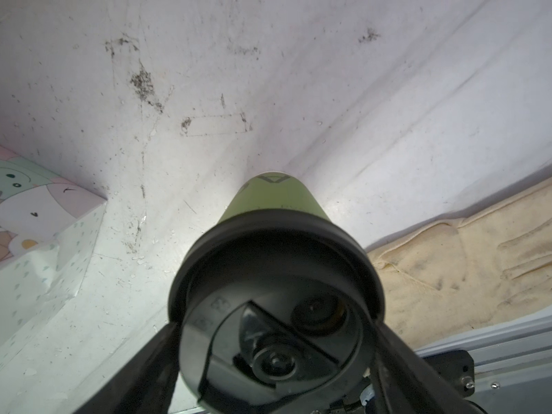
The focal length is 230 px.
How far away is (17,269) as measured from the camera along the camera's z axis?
12.3 centimetres

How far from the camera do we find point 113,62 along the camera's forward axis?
0.499 feet

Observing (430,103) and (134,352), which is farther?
(134,352)

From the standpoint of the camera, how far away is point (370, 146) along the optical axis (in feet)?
0.588

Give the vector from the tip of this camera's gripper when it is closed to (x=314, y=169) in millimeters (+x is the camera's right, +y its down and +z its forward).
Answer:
(33, -76, 89)

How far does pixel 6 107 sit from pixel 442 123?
318 millimetres

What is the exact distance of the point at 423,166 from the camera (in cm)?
18.7

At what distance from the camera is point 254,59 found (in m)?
0.154

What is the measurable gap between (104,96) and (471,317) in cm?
37.3

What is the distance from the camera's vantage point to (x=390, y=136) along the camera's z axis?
17.7 cm

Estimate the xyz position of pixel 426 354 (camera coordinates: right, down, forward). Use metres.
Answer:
(0.172, 0.158, 0.275)

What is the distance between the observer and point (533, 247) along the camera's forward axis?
0.206 metres

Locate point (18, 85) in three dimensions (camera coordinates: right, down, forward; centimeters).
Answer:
(-18.0, -7.9, 15.6)

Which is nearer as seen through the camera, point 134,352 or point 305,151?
point 305,151

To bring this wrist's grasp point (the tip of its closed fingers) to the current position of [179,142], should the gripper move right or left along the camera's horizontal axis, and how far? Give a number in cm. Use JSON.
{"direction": "left", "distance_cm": 7.1}

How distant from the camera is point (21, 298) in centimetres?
13.6

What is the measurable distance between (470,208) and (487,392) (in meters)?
0.250

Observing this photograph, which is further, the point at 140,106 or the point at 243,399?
the point at 140,106

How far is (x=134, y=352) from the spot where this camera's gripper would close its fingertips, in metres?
0.248

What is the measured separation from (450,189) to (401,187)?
0.041 meters

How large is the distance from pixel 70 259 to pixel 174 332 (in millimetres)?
133

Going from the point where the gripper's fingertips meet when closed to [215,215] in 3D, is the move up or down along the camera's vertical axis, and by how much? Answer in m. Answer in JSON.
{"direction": "up", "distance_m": 0.041}

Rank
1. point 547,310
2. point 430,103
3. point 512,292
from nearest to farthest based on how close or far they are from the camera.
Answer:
point 430,103, point 512,292, point 547,310

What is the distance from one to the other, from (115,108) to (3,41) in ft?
0.243

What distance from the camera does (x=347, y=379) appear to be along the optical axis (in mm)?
92

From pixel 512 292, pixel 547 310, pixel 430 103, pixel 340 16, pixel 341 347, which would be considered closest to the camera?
pixel 341 347

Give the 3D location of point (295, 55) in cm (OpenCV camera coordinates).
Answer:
(1.3, -9.6, 15.4)
